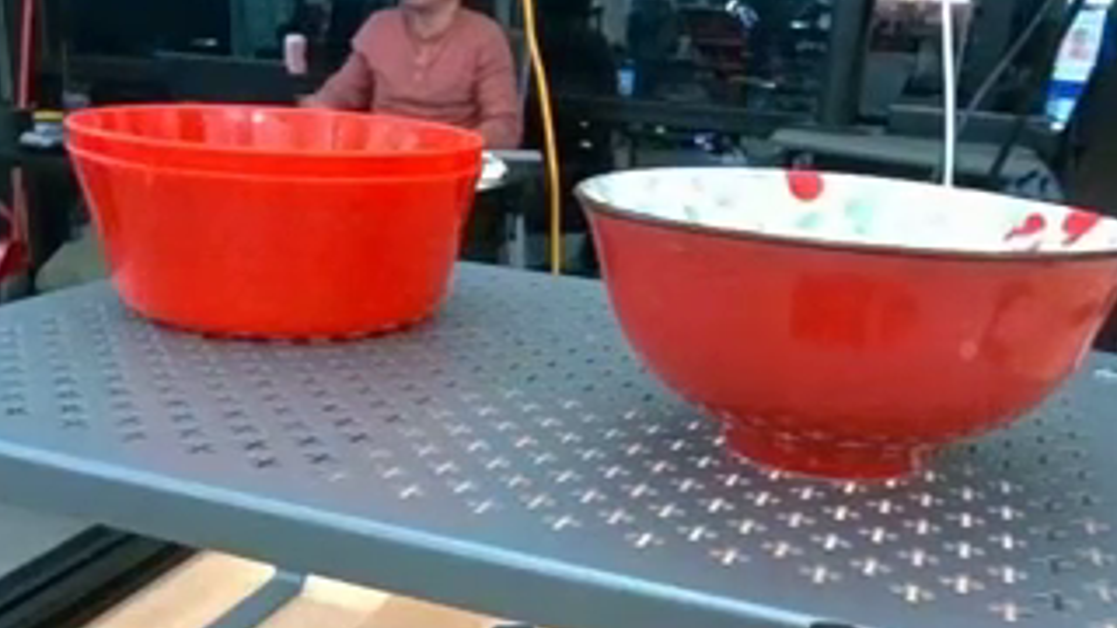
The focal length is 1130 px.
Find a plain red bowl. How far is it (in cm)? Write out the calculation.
Pixel: (274, 259)
Opposite edges: (102, 241), (454, 257)
Size in pixels = √((454 − 102)² + (257 − 241)²) = 352 px
Physical size ≈ 10.1 cm
Distance = focal length × physical size / size in pixels = 1130 × 10.1 / 352 = 32.4 cm
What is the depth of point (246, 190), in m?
0.301
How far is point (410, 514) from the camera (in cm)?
21.6
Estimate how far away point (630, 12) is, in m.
3.256
